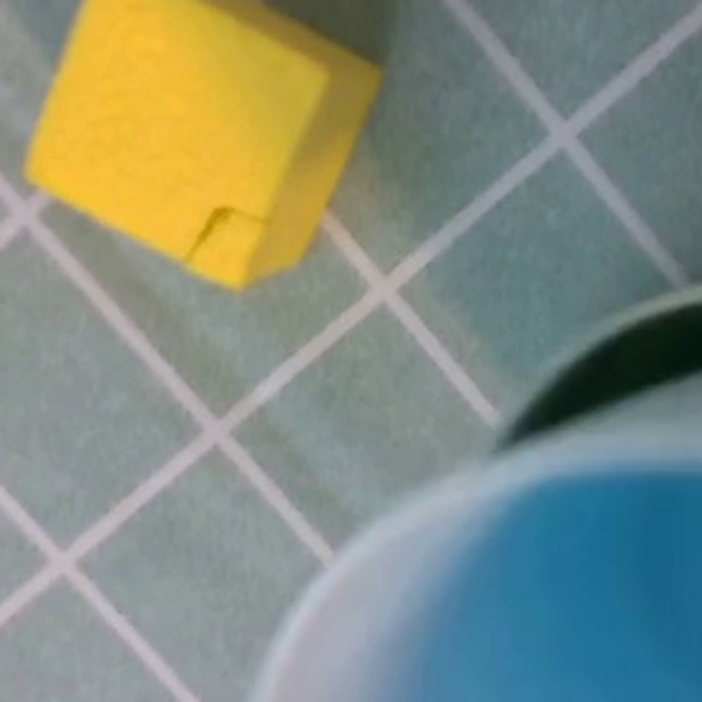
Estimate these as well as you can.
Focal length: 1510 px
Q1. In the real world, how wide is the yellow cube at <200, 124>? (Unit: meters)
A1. 0.051

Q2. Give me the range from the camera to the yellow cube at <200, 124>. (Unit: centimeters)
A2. 25.4

